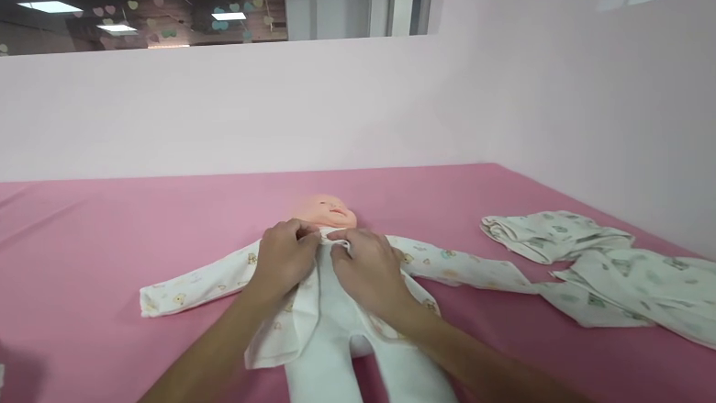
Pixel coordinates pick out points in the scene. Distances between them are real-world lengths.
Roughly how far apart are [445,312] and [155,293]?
39.1cm

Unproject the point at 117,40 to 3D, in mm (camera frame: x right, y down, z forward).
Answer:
(-1688, -1499, 1503)

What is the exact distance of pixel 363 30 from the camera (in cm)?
175.9

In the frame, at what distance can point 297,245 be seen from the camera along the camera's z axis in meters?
0.362

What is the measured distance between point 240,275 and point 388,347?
205mm

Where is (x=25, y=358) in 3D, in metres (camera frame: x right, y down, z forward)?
(-0.390, 0.251, 0.313)

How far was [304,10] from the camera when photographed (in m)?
1.604

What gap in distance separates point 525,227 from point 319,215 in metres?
0.373

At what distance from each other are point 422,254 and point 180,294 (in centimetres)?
33.6

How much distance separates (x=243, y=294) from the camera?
29.9 centimetres

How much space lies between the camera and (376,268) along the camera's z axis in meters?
0.330

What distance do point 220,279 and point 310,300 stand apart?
150 mm

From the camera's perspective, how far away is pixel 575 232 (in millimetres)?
618

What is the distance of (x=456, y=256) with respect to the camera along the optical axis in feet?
1.634

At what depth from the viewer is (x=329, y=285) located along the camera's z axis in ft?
1.209

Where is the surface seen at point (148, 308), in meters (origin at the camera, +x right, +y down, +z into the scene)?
(-0.272, 0.187, 0.369)

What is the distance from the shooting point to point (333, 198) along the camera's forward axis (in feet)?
1.749
